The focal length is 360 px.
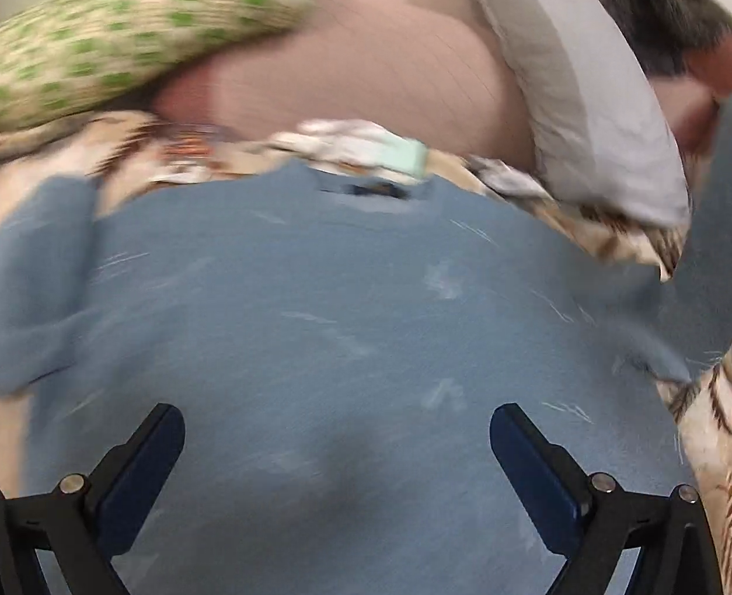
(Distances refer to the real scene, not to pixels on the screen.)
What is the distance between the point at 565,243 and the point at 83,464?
48.8 cm

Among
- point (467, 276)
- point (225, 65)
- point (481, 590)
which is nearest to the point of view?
point (481, 590)

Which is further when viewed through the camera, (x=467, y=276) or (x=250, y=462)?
(x=467, y=276)

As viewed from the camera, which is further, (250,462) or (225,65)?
(225,65)

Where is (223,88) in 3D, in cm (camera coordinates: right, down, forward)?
(-16.6, -25.4, 35.6)

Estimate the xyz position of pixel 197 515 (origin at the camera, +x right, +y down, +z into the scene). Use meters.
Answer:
(-0.081, 0.108, 0.139)

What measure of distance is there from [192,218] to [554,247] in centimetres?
36.9

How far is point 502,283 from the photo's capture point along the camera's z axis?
11.57 inches

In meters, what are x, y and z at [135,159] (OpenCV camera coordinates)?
(-0.259, -0.162, 0.328)

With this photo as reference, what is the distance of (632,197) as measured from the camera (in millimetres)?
367

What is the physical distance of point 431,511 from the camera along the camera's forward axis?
0.17 m

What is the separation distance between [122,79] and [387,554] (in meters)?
0.47

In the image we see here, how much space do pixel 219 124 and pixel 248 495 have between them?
40.7 cm

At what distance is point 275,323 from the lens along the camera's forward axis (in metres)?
0.22

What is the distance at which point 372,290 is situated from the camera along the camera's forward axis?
256 millimetres

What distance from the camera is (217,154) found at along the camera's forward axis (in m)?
0.36

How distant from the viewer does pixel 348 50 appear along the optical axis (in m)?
0.37

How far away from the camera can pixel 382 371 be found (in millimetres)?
215

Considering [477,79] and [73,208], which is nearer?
[73,208]

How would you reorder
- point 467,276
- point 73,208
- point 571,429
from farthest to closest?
point 467,276, point 571,429, point 73,208

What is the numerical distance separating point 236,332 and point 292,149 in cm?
26.5

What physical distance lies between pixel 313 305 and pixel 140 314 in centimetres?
11.6

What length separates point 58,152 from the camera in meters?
0.29
